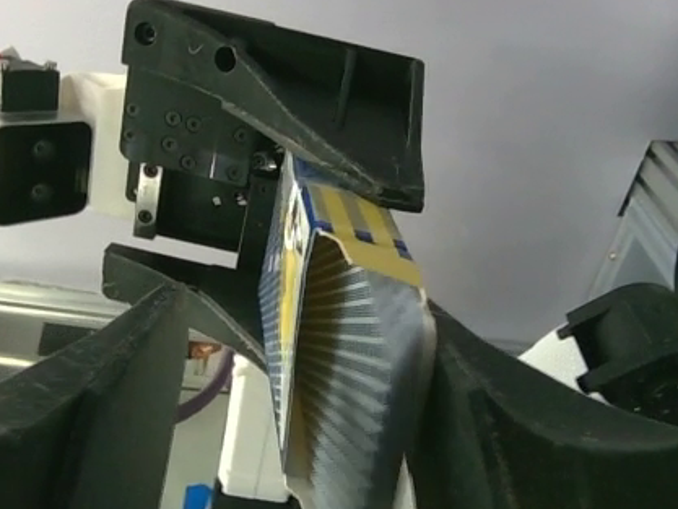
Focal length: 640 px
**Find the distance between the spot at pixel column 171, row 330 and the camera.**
0.119 meters

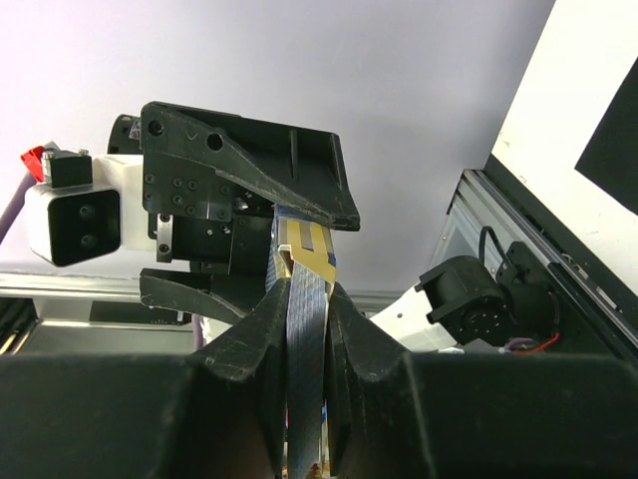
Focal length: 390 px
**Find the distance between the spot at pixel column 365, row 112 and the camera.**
0.598 meters

